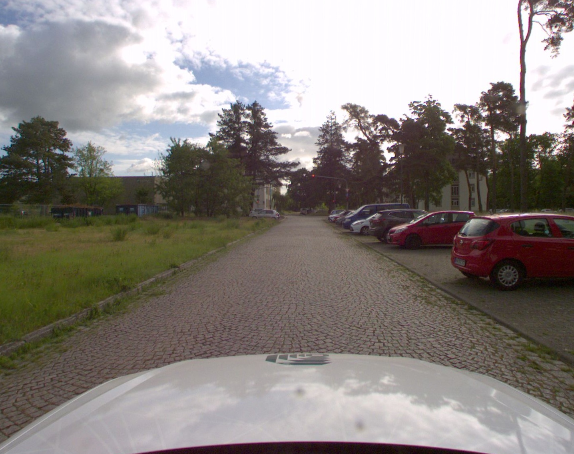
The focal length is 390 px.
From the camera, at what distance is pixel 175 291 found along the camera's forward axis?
315 inches

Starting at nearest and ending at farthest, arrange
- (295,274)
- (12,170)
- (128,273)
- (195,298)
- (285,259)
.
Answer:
1. (195,298)
2. (128,273)
3. (295,274)
4. (285,259)
5. (12,170)

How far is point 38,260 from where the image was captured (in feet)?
36.6

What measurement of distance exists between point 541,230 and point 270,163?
221 feet

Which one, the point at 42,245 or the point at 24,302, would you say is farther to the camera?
the point at 42,245

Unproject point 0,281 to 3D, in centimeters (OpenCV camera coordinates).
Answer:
(-611, 113, 844)

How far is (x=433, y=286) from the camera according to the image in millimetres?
8374

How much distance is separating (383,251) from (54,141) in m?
81.0

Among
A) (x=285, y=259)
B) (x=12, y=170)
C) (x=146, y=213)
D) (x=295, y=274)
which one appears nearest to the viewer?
(x=295, y=274)

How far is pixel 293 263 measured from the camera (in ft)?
36.4

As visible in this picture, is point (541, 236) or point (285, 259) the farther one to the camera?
point (285, 259)

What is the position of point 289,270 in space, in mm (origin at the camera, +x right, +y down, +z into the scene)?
(85, 1076, 9848)

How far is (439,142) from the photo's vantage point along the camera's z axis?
57352 mm

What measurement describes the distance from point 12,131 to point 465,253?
8365 centimetres

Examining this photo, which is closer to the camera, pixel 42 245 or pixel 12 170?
pixel 42 245

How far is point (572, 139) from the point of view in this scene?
225 ft

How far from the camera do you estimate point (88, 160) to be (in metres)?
76.4

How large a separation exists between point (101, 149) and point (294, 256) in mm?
74633

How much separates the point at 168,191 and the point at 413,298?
160ft

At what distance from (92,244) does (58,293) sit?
1076 cm

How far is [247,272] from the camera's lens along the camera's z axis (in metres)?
9.72

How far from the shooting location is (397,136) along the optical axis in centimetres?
4910

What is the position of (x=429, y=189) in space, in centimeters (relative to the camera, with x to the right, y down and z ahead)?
(2322, -601, 6225)
